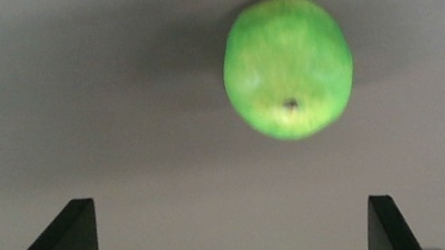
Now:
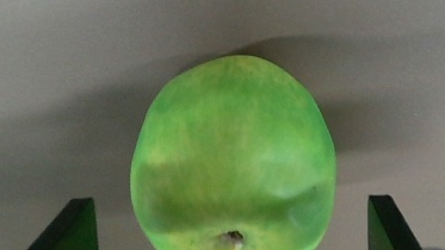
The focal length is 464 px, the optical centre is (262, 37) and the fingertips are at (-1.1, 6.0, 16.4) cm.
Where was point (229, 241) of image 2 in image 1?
[289, 107]
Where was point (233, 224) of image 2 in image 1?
[292, 95]
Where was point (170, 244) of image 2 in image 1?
[252, 106]
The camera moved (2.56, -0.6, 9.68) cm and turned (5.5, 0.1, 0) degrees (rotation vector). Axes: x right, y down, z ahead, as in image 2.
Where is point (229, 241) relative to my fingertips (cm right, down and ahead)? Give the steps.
Match in image 1: (289, 107)
Lens distortion: small
Corrected for the turn = (289, 107) rotated by (-5.5, -0.1, 0) degrees = (289, 153)
Disparity in y = 153 - 241 = -88 px
Pixels from centre = 153 - 37 = 116 px
Depth = (focal length · move down - pixels from centre · move ahead) / disparity = (464 · (-0.6) - 116 · 9.68) / (-88) = (-278.4 - 1122.88) / (-88) = -1401.28 / (-88) = 15.9 cm
Right of the camera = (x - centre x) · depth / focal length = (229 - 262) · 15.9 / 464 = -1.1 cm
Down from the camera = (y - centre y) · depth / focal length = (241 - 37) · 15.9 / 464 = 7.0 cm
From the fingertips = (right, down, depth) - fingertips = (-1.1, 7.0, 15.9) - (-1.1, 6.0, 16.4) = (0.0, 1.0, -0.5) cm
Between the fingers? maybe
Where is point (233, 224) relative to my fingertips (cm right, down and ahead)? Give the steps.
Match in image 1: (292, 95)
Lens distortion: small
Corrected for the turn = (292, 95) rotated by (-5.5, -0.1, 0) degrees = (292, 141)
Disparity in y = 141 - 224 = -83 px
Pixels from centre = 141 - 37 = 104 px
Depth = (focal length · move down - pixels from centre · move ahead) / disparity = (464 · (-0.6) - 104 · 9.68) / (-83) = (-278.4 - 1006.72) / (-83) = -1285.12 / (-83) = 15.5 cm
Right of the camera = (x - centre x) · depth / focal length = (233 - 262) · 15.5 / 464 = -1.0 cm
Down from the camera = (y - centre y) · depth / focal length = (224 - 37) · 15.5 / 464 = 6.2 cm
From the fingertips = (right, down, depth) - fingertips = (-1.0, 6.2, 15.5) - (-1.1, 6.0, 16.4) = (0.1, 0.2, -0.9) cm
Between the fingers? yes
